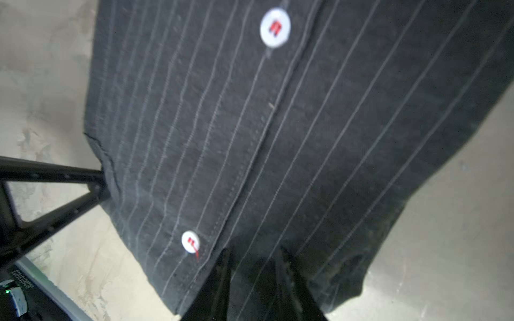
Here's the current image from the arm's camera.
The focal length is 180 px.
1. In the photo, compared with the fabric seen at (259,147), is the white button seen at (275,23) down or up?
Up
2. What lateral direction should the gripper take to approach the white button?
Right
